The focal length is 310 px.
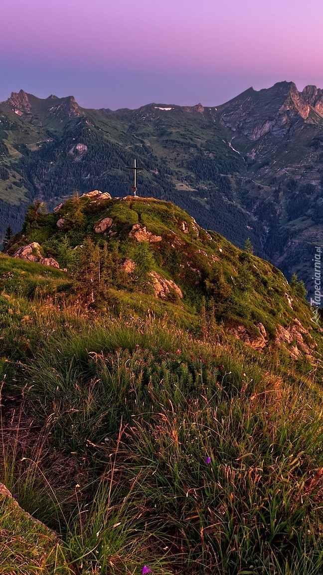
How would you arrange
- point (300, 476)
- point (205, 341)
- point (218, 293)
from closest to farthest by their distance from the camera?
point (300, 476), point (205, 341), point (218, 293)

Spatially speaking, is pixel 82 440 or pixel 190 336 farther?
pixel 190 336

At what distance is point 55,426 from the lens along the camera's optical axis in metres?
4.21

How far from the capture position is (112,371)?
4.86m

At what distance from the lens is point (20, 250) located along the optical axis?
89.3ft

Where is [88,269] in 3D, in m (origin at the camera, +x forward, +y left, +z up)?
(14.04, 3.27, 0.81)

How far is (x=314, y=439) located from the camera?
139 inches

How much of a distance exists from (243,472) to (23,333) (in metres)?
5.41

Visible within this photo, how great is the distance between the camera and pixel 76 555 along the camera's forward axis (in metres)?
2.50

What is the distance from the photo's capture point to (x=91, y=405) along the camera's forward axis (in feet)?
14.1

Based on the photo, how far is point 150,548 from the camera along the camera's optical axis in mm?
2908

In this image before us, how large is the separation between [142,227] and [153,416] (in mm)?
33045

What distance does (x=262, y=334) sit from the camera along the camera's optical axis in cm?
3275

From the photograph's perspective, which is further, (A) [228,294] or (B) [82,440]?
(A) [228,294]

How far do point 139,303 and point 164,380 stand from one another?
51.6ft

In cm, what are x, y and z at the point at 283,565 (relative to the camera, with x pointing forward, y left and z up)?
(263, -103, -233)

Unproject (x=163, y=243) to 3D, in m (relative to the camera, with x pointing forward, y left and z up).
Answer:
(36.28, -0.20, 5.10)

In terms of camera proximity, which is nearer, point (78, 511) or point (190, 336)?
point (78, 511)

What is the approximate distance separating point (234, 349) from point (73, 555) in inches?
177

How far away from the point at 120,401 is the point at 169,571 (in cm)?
211

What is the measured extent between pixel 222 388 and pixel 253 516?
5.91ft

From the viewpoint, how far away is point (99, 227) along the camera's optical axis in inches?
1422

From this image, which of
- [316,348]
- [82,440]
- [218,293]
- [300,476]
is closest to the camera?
[300,476]
